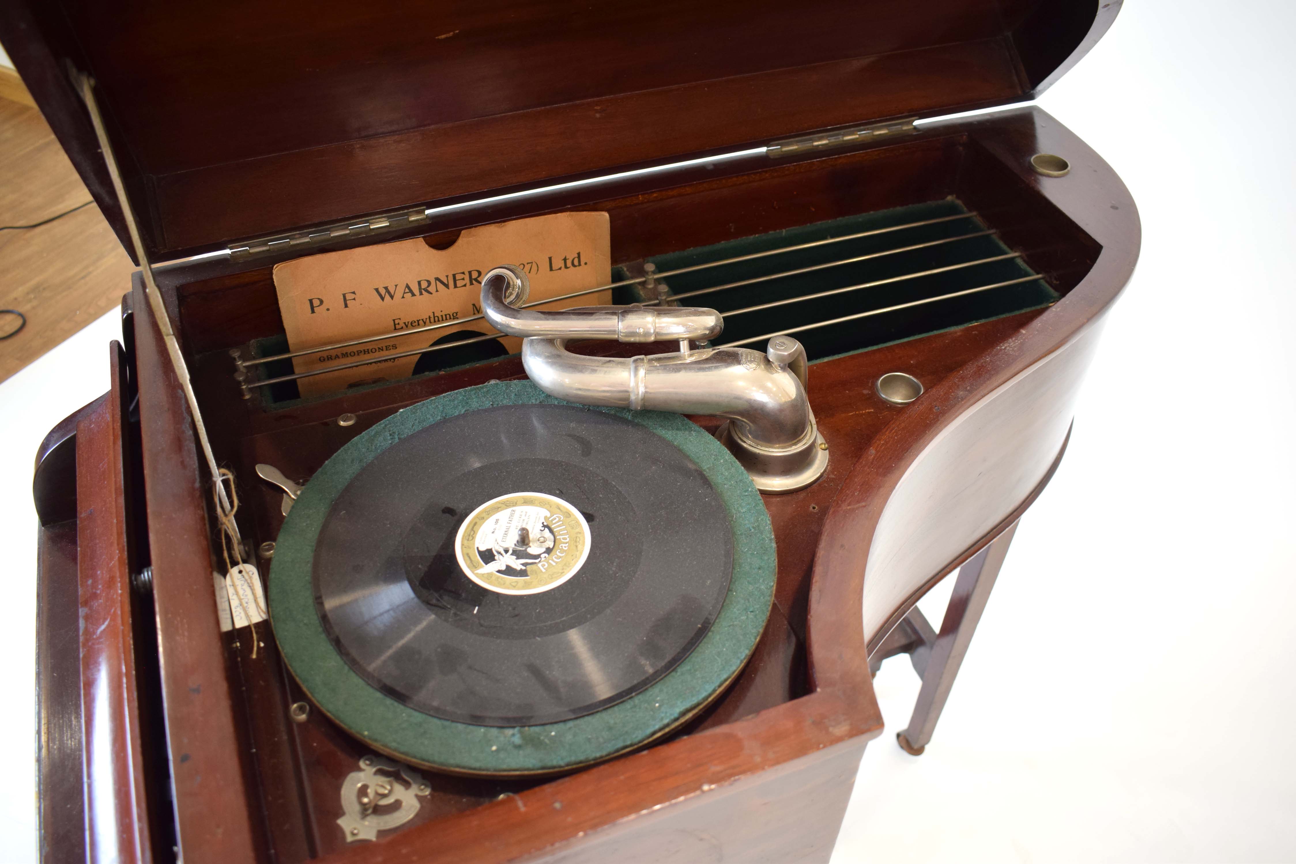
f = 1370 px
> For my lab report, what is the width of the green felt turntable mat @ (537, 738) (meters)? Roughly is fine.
I'd estimate 0.28 m.
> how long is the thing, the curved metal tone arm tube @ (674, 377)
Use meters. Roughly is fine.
I make the curved metal tone arm tube @ (674, 377) about 0.24 m.
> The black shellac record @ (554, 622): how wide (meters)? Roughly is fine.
It measures about 0.25 m.
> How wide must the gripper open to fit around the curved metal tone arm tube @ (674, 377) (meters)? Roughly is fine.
It's about 0.07 m across.
